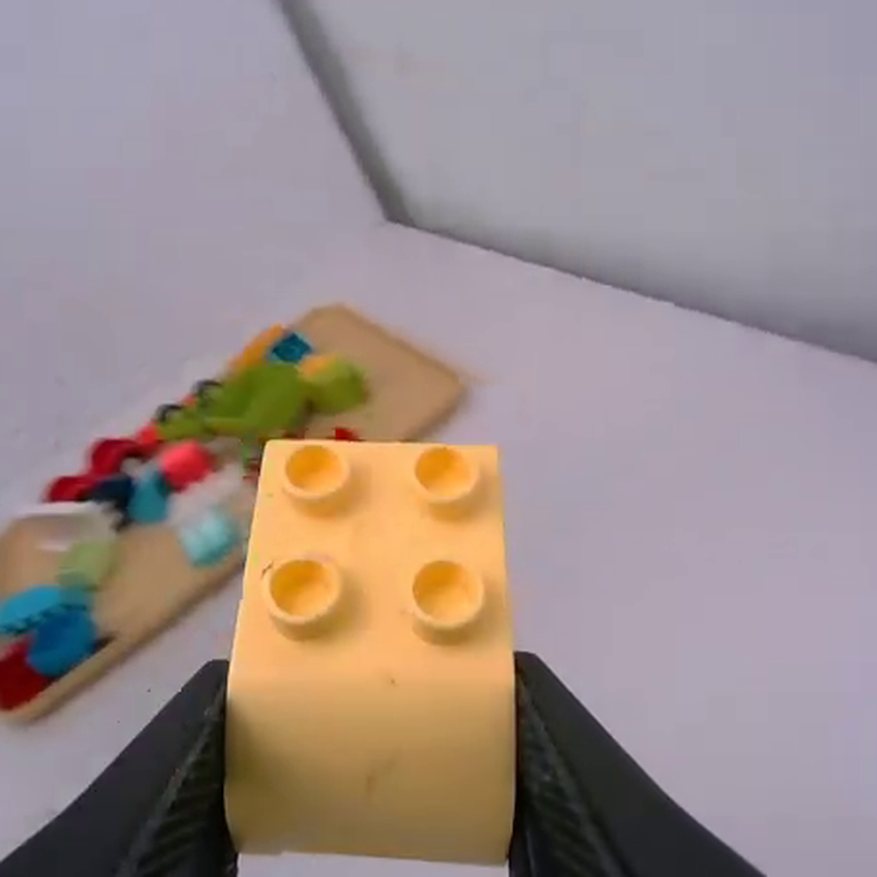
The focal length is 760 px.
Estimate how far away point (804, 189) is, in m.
0.389
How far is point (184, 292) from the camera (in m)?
0.784
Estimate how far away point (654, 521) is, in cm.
37.0
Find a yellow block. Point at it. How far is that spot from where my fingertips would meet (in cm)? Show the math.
Where the fingertips would meet: at (374, 700), depth ≈ 9.5 cm
Yellow block: at (372, 679), depth ≈ 8.0 cm
Forward = object depth - fingertip depth = 8.0 - 9.5 = -1.5 cm
Right of the fingertips ≈ 0.0 cm
Down from the fingertips ≈ -0.8 cm
Straight-line distance = sqrt(forward^2 + right^2 + down^2) = sqrt((-1.5)^2 + 0.0^2 + (-0.8)^2) = 1.7 cm
